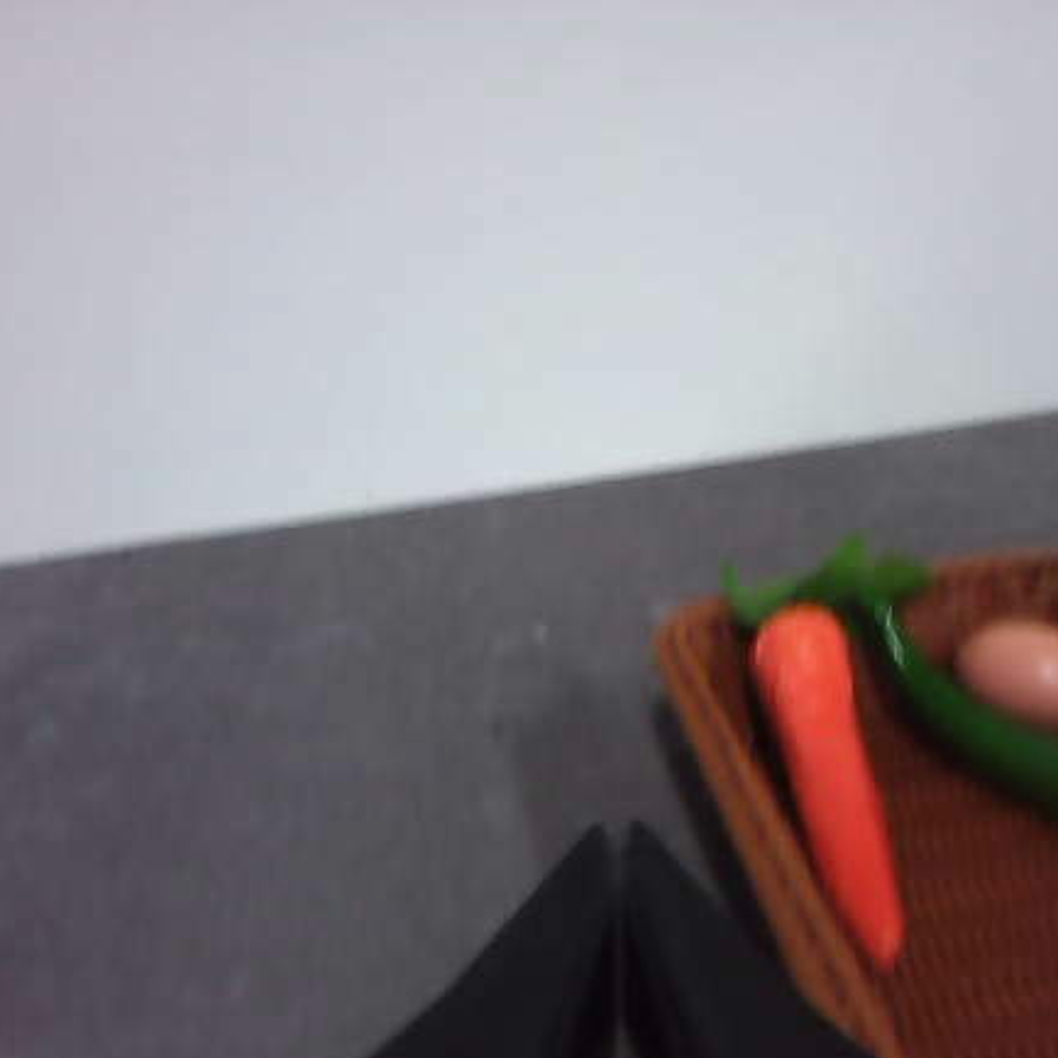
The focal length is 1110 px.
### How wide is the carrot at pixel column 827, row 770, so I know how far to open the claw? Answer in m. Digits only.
0.028

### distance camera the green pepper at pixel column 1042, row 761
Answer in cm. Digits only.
39.9

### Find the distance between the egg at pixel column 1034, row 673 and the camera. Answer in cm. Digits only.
42.8

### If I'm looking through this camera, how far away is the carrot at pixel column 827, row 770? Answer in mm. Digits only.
385

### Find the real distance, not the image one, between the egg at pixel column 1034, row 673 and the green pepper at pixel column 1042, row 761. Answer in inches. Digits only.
1.7

